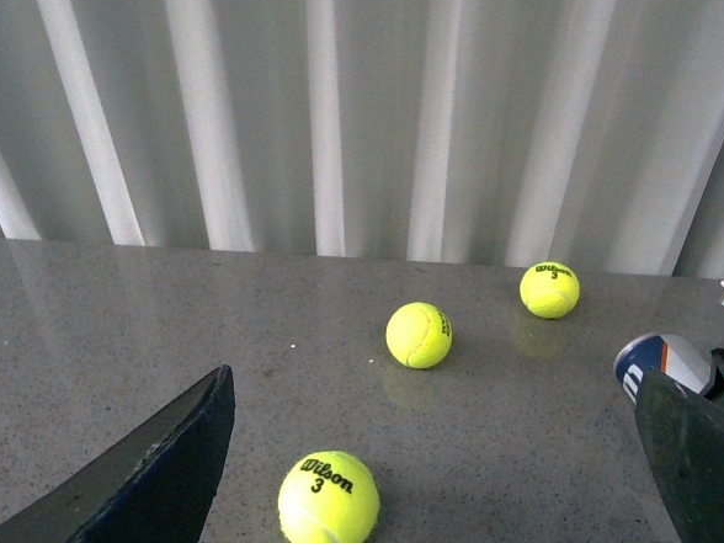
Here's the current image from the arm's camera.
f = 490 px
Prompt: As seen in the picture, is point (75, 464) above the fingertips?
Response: no

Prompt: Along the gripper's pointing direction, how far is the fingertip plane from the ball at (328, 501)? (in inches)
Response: approximately 4.8 inches

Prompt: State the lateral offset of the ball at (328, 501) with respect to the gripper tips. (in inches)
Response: left 1.8 inches

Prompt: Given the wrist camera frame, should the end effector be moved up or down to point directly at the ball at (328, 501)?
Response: down

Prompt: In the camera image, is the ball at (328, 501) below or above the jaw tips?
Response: below

